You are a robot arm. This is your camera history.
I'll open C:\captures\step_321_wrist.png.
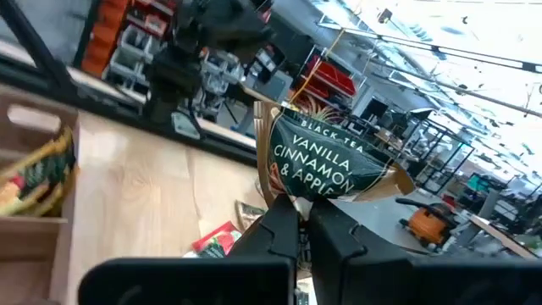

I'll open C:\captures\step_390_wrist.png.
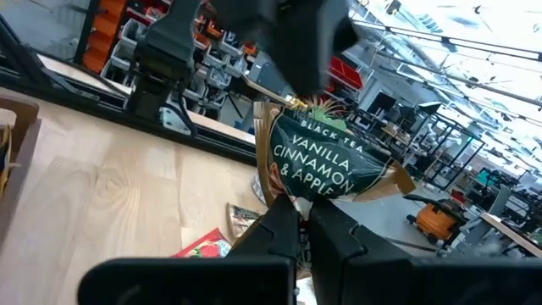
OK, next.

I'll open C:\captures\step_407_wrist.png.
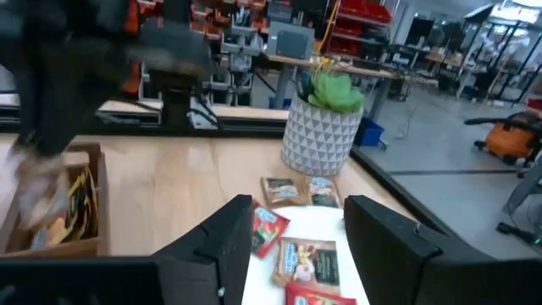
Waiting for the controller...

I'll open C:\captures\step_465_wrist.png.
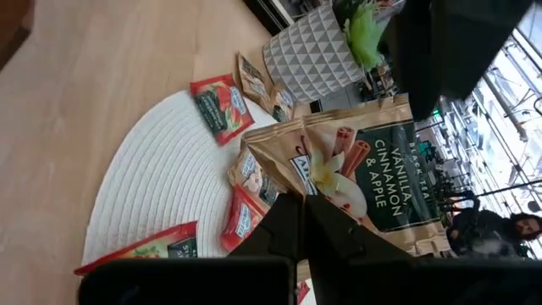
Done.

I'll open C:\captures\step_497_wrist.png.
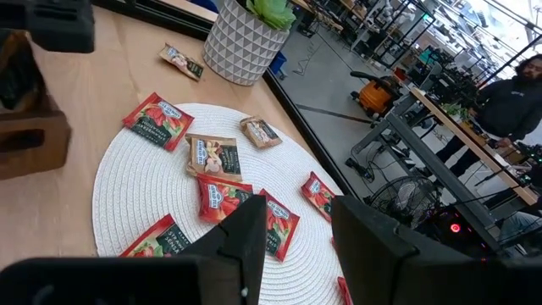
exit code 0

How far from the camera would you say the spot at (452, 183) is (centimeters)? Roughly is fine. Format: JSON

{"estimate_cm": 226}

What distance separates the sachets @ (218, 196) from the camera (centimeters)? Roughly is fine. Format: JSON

{"estimate_cm": 31}

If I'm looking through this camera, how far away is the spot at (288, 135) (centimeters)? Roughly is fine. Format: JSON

{"estimate_cm": 51}

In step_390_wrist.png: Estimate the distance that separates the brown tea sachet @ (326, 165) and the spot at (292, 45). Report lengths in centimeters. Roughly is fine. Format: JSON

{"estimate_cm": 8}

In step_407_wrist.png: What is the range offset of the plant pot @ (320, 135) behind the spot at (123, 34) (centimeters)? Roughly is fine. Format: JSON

{"estimate_cm": 28}

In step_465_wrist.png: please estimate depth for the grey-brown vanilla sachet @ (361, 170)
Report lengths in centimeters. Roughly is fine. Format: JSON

{"estimate_cm": 11}

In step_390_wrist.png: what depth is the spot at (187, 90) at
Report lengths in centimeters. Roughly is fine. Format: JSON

{"estimate_cm": 195}

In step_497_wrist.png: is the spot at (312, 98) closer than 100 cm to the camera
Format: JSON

{"estimate": false}

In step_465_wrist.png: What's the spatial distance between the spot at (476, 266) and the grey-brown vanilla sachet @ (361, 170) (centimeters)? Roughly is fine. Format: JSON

{"estimate_cm": 8}

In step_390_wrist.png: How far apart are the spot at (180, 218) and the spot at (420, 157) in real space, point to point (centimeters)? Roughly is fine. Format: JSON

{"estimate_cm": 540}

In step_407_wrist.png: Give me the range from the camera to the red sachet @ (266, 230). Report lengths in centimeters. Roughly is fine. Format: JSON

{"estimate_cm": 34}

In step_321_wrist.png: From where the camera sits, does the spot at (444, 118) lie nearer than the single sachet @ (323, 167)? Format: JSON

{"estimate": false}

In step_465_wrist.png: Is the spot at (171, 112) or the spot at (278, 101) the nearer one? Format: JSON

{"estimate": "spot at (171, 112)"}

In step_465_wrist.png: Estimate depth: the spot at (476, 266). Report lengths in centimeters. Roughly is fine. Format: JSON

{"estimate_cm": 3}

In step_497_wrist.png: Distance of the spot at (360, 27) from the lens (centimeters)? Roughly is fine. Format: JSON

{"estimate_cm": 478}

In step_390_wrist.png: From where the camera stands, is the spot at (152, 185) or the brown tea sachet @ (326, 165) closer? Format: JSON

{"estimate": "brown tea sachet @ (326, 165)"}

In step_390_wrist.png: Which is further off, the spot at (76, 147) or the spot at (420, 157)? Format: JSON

{"estimate": "spot at (420, 157)"}

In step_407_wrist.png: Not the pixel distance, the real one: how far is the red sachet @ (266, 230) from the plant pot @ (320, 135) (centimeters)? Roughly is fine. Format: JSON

{"estimate_cm": 20}

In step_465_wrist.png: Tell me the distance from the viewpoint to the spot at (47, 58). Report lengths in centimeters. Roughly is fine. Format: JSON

{"estimate_cm": 16}

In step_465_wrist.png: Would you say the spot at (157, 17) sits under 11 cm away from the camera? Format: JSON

{"estimate": false}

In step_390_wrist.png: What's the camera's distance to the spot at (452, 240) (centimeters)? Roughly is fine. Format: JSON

{"estimate_cm": 322}

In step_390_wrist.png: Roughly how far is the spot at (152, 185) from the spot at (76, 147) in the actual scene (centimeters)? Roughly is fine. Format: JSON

{"estimate_cm": 10}

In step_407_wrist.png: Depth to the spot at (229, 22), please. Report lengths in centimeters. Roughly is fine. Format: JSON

{"estimate_cm": 188}

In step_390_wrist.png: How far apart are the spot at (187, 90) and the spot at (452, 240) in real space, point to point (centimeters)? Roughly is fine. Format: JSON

{"estimate_cm": 336}

